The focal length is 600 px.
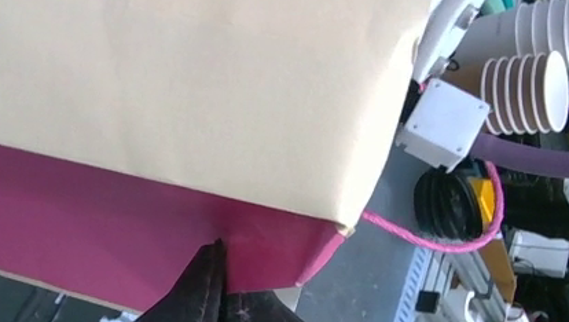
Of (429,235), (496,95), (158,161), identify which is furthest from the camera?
(429,235)

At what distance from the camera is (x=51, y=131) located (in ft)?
0.342

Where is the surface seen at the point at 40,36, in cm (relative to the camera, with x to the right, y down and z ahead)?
(-4.4, -2.3, 10.5)

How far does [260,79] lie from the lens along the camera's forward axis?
105mm

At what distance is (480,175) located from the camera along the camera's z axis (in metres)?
0.799

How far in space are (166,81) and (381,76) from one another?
3.8 cm

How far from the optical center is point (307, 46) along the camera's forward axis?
0.106 meters

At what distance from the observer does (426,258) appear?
0.785m

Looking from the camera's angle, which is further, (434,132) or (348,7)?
(434,132)

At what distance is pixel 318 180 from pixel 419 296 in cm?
70.2

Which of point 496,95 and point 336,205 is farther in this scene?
point 496,95

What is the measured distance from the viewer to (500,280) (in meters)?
0.996

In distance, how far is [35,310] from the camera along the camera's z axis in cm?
33.7

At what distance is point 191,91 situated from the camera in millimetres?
104

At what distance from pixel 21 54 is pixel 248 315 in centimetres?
6.2

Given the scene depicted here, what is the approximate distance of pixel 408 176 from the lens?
751 mm

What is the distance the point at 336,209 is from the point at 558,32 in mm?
695

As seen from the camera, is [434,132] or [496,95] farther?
[496,95]

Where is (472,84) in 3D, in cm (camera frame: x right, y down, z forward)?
(21.5, -8.8, 71.3)

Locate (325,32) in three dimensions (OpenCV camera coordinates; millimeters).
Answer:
(7, -23, 106)

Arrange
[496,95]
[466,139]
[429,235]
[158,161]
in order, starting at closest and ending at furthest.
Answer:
1. [158,161]
2. [466,139]
3. [496,95]
4. [429,235]

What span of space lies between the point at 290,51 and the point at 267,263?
4.8 centimetres

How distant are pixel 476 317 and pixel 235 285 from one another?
86.5cm
